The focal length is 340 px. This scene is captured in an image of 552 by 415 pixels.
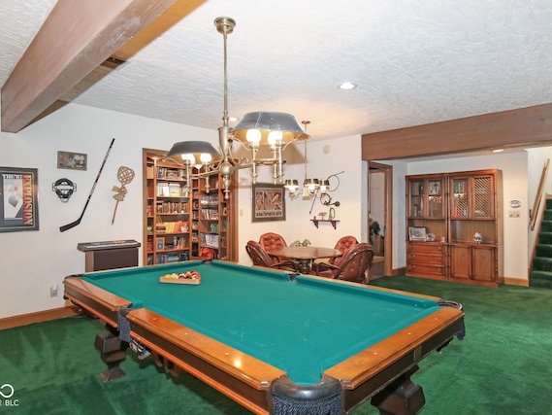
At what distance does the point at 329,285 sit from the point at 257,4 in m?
1.89

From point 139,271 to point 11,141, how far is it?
2187 mm

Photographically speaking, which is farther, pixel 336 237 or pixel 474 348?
pixel 336 237

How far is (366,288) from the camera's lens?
2298 millimetres

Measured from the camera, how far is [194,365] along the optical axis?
4.56 feet

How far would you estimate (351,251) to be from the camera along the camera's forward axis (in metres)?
3.99

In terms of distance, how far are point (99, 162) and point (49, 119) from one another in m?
0.70

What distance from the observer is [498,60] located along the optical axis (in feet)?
9.36

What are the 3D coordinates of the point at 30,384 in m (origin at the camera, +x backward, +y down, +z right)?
(-2.55, 1.30, -1.81)

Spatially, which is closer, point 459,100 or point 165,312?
point 165,312

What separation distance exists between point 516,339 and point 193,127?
4.86m

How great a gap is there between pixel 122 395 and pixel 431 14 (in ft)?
10.7

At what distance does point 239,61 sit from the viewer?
115 inches

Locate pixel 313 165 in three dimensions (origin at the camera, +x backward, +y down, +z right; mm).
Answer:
(-6499, -788, 716)

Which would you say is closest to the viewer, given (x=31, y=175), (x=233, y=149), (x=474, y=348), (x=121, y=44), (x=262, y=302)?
(x=121, y=44)

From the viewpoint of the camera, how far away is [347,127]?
531cm

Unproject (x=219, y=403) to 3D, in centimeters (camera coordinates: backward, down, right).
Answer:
(-232, 132, -38)

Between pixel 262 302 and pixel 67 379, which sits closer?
pixel 262 302

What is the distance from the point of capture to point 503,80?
10.7 feet

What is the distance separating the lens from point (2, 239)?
3.71 m

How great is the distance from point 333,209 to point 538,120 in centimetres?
317

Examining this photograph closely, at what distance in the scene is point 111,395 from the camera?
2407 mm

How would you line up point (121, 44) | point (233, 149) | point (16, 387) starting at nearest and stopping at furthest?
point (121, 44)
point (16, 387)
point (233, 149)
